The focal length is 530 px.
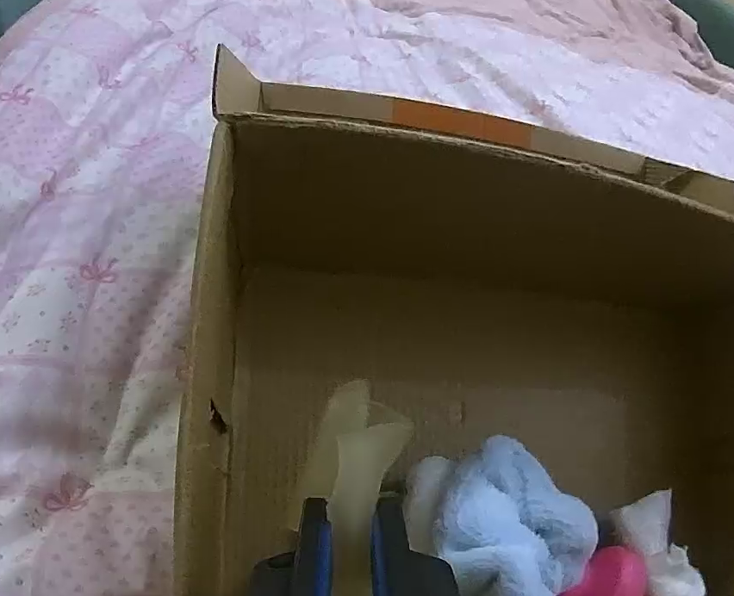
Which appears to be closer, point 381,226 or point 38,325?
point 381,226

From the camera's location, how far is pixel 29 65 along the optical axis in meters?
0.309

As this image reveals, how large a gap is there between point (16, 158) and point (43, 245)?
6.7 cm

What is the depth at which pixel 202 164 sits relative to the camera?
350 millimetres

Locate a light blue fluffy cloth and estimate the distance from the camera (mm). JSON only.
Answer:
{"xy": [516, 533], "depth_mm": 161}

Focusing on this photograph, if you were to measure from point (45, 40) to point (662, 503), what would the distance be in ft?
1.675

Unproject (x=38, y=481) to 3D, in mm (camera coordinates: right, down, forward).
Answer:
(-152, 80, 200)

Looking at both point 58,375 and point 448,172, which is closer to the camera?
point 448,172

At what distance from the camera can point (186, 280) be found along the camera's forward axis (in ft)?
0.937

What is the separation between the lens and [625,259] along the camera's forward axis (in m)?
0.229

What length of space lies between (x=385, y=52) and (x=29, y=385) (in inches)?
21.11

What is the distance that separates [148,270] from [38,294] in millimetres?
65

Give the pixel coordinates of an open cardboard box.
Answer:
(219,322)

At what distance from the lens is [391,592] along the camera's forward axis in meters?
0.079

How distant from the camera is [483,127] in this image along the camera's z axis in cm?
34.4

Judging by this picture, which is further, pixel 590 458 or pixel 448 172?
pixel 590 458

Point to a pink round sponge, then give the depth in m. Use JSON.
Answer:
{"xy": [606, 593], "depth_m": 0.184}

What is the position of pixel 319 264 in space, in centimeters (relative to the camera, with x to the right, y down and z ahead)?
(-2.2, -1.6, 25.0)

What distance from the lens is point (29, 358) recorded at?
0.749ft

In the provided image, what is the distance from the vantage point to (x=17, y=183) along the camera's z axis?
10.69 inches
